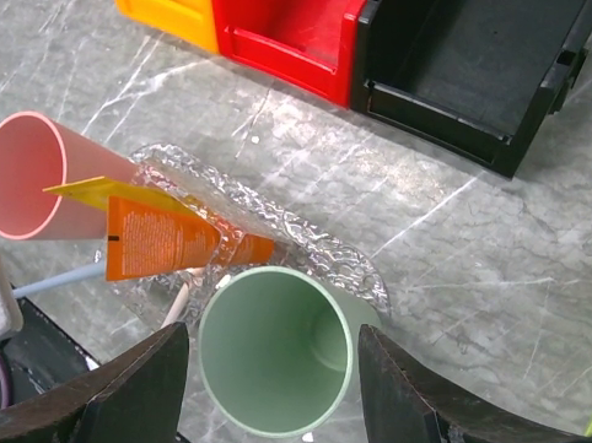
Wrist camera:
<question>L/R offset to the yellow bin seen at (178, 10) from the tips?</question>
<answer>Left 0.084 m.</answer>
<question>the depth at the green cup seen at (280, 329)?</question>
<answer>~0.332 m.</answer>
<question>From this vantage point, how far off is the yellow bin seen at (178, 10)?</question>
<answer>~0.381 m.</answer>
